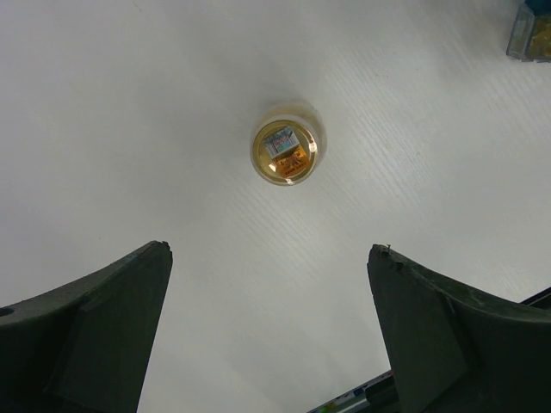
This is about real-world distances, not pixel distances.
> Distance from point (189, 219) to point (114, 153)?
88 mm
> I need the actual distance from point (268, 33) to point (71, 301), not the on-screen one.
235 mm
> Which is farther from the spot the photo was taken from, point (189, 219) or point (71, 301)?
point (189, 219)
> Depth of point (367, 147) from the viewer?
275 mm
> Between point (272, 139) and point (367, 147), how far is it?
116 mm
